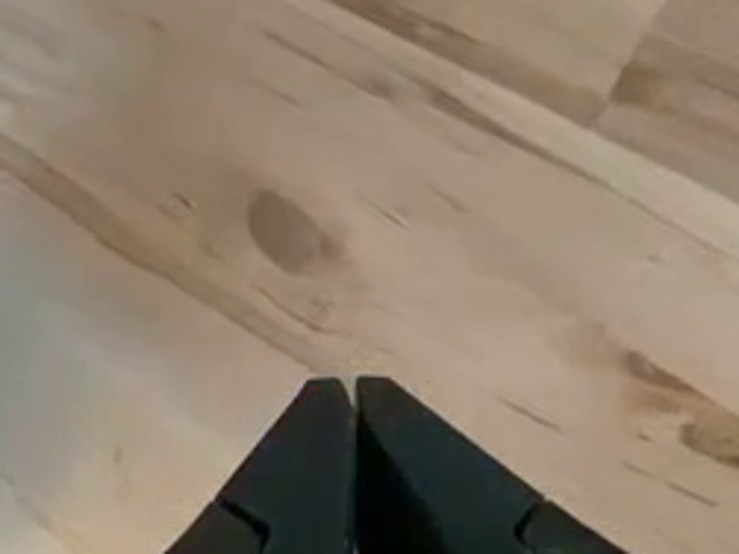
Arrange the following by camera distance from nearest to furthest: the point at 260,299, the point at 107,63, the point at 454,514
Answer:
the point at 454,514
the point at 260,299
the point at 107,63

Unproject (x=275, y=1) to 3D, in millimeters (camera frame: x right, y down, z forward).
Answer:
(-30, -85, 293)

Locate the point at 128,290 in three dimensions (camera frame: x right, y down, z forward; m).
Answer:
(-0.076, 0.004, 0.292)

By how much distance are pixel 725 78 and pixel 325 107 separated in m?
0.108

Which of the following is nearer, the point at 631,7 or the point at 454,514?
the point at 454,514

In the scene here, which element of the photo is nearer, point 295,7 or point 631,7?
point 631,7

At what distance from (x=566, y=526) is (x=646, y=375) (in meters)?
0.182

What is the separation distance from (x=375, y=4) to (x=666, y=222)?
0.104 meters

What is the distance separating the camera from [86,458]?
0.288m

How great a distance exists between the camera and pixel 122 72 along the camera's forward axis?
1.001ft

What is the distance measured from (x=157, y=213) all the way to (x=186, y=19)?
64mm

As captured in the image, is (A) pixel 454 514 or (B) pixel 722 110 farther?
(B) pixel 722 110

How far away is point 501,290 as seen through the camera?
0.851ft

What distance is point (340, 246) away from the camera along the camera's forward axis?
0.274 metres

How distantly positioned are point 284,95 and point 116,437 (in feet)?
0.379

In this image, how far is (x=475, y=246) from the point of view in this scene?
263 millimetres

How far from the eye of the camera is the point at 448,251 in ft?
0.870

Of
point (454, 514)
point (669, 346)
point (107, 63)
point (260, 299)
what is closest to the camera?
point (454, 514)

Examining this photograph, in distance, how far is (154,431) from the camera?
28.3cm

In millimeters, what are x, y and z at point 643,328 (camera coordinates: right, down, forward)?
(68, 13, 248)

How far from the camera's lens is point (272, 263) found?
280mm

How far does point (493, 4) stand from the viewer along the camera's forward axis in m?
0.272

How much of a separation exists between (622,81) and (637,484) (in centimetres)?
10.4
